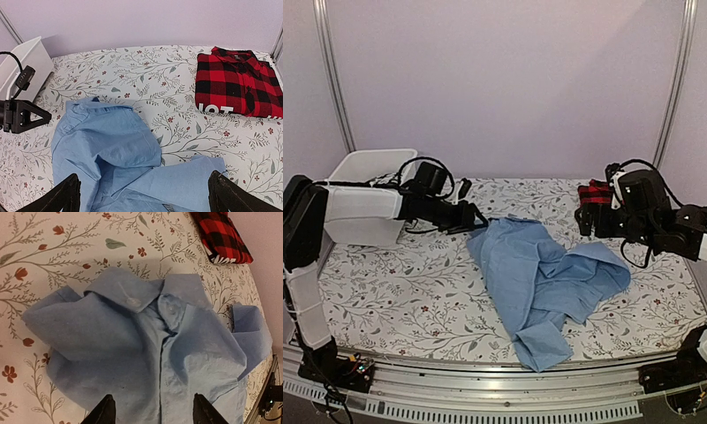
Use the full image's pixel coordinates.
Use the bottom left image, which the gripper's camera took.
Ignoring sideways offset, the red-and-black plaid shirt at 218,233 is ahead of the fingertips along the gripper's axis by 32.2 centimetres.
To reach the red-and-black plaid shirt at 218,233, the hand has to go right.
